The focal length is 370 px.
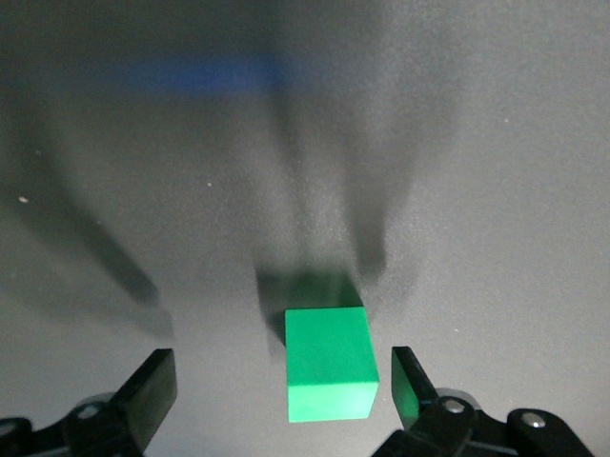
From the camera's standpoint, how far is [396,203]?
0.399 ft

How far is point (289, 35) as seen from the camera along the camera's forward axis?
86 mm

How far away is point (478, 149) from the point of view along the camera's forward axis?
0.109 meters

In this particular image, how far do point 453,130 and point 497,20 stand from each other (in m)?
0.028

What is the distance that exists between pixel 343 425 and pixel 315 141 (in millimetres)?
216

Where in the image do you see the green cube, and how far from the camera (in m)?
(329, 360), 0.144 m

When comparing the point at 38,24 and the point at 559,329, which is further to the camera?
the point at 559,329

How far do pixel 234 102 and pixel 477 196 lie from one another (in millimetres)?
82

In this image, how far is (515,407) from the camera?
24.9 cm

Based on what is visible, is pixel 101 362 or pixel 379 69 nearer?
pixel 379 69

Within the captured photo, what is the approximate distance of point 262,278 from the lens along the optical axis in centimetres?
14.4

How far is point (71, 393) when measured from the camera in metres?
0.198

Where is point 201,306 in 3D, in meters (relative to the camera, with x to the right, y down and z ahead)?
(-0.044, 0.031, 0.153)

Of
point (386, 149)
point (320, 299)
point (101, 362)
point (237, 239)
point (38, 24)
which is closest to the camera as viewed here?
point (38, 24)

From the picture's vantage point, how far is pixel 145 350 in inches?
6.84

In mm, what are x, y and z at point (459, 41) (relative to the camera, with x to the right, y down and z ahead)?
(37, -46, 88)

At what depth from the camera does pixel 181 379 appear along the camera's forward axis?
195 mm

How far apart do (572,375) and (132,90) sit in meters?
0.269
